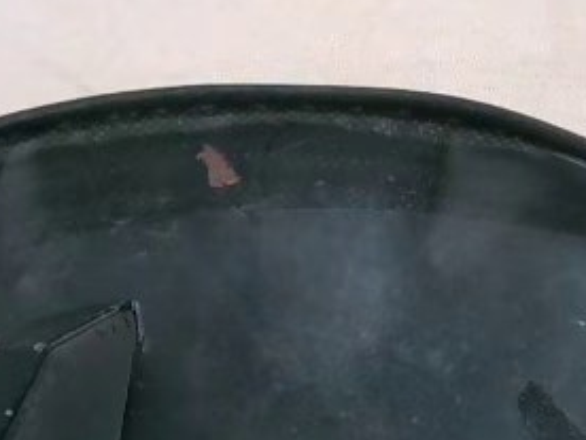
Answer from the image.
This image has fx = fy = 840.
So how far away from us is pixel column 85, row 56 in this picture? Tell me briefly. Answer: Along the camera's viewing axis, pixel column 85, row 56 is 160 mm out.
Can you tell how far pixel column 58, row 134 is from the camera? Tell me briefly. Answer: The camera sees pixel column 58, row 134 at a depth of 127 mm.
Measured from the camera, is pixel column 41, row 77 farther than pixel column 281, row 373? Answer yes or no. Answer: Yes.
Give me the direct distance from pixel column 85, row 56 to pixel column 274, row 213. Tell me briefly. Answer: Pixel column 85, row 56 and pixel column 274, row 213 are 63 mm apart.
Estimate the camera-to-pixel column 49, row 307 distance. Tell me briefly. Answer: The estimated depth of pixel column 49, row 307 from the camera is 113 mm.
